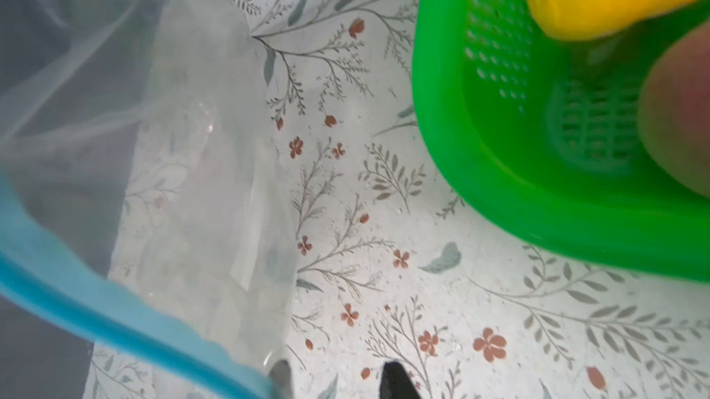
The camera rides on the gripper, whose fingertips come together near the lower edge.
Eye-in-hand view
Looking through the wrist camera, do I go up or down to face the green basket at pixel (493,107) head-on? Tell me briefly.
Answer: Needs to go up.
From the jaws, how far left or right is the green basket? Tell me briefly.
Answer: Should be 67 mm to the right.
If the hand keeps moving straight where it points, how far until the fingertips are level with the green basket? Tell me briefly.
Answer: About 91 mm along the axis.
